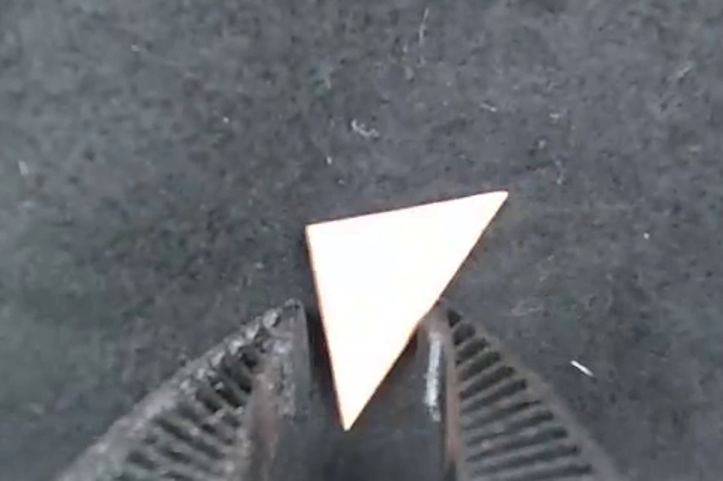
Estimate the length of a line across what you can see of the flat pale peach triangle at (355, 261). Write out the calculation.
True span ≈ 2.6 cm
Endpoints: (305, 227), (428, 311)
Apparent span = √((428 − 305)² + (311 − 227)²) = 149 px
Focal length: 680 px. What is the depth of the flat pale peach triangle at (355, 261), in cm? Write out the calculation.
Depth = focal length × true span ÷ apparent span = 680 × 2.6 ÷ 149 = 11.9 cm
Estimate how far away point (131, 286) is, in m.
0.114
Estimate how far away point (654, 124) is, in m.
0.121
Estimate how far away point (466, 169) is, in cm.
11.8
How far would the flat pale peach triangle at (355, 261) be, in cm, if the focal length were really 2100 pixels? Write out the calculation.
Depth = focal length × true span ÷ apparent span = 2100 × 2.6 ÷ 149 = 36.6 cm
